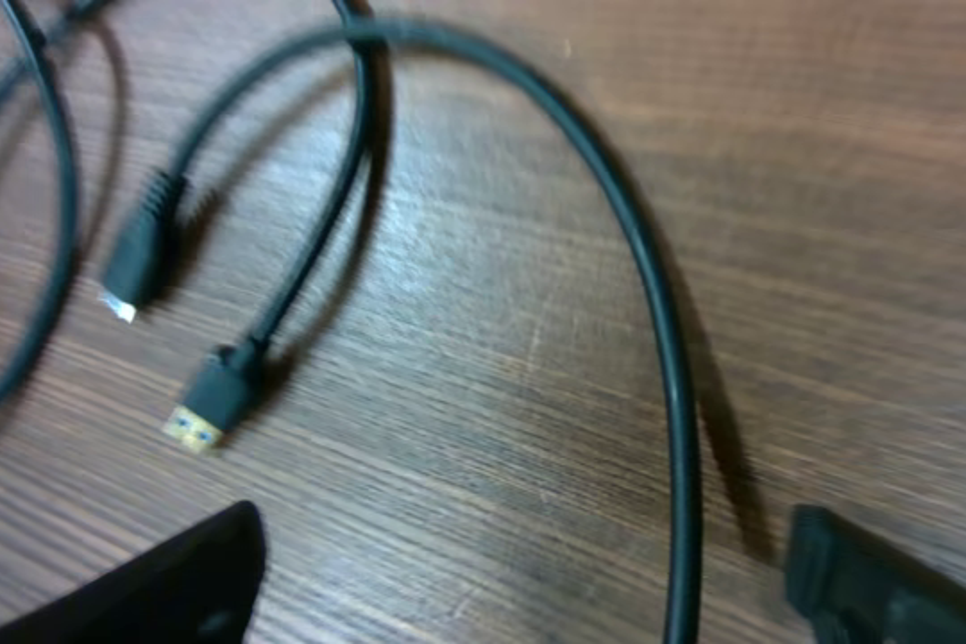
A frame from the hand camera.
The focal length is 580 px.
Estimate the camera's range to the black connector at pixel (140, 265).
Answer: 15.9 cm
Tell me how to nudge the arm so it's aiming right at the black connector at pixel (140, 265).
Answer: left: 10.9 cm, up: 1.9 cm
